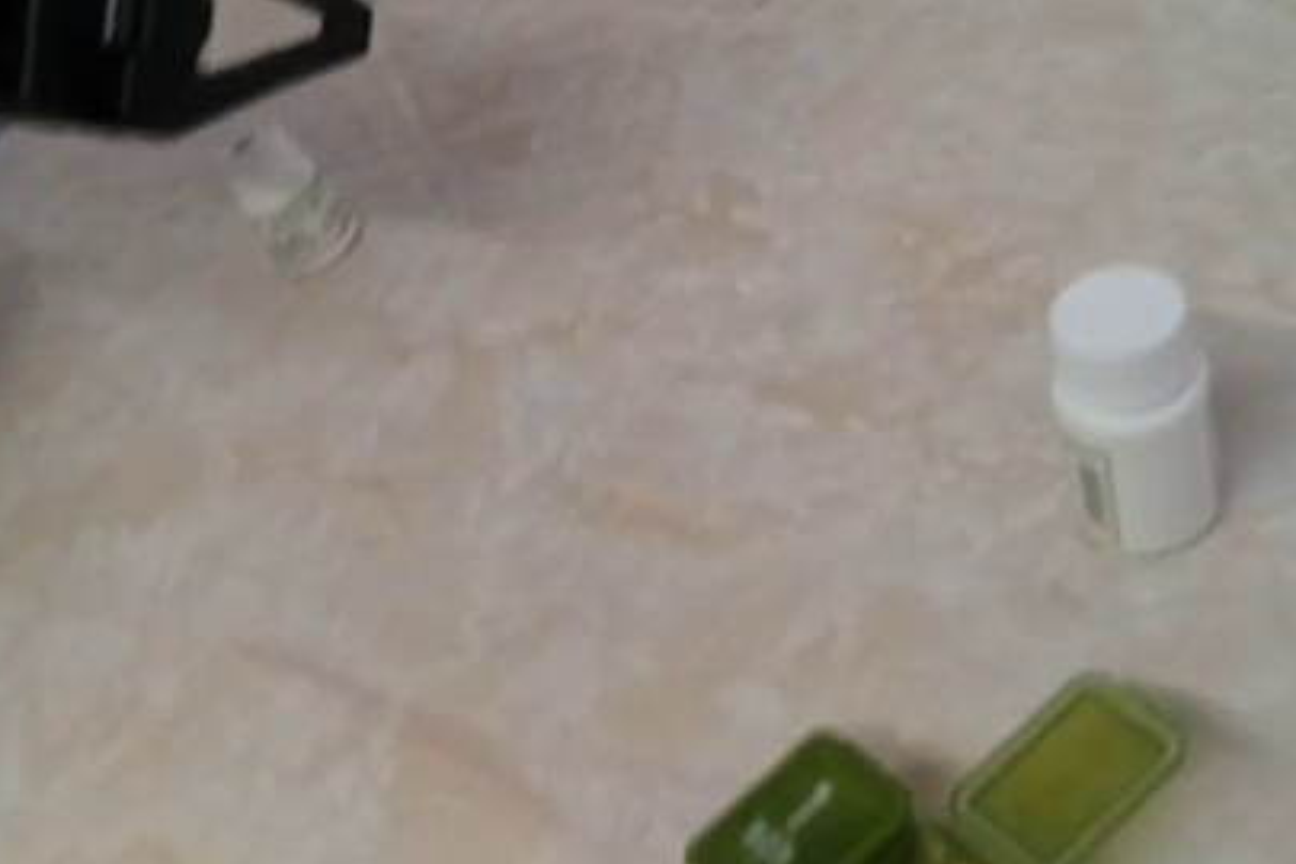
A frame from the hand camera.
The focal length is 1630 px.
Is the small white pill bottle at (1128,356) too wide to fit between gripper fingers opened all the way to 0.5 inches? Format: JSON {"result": true}
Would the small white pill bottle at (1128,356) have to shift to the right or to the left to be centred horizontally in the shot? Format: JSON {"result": "left"}
